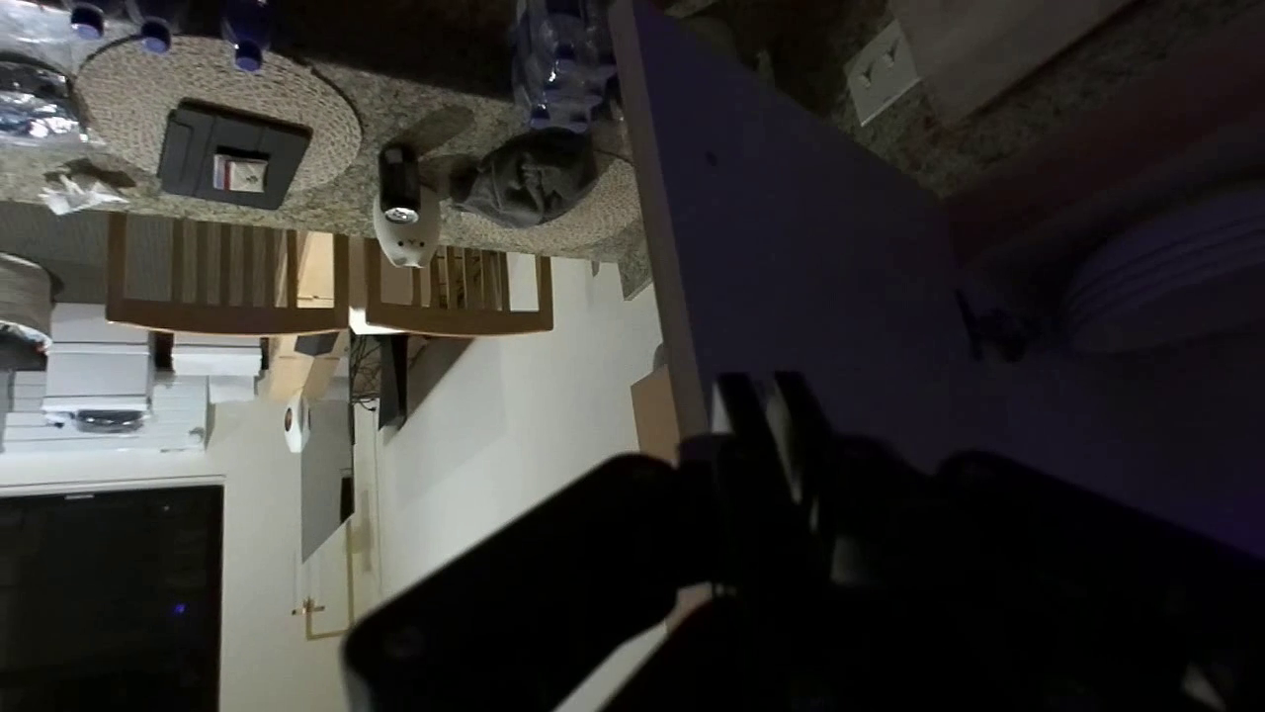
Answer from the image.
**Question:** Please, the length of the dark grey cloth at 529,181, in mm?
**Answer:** 274

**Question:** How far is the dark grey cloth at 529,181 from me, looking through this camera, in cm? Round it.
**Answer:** 123

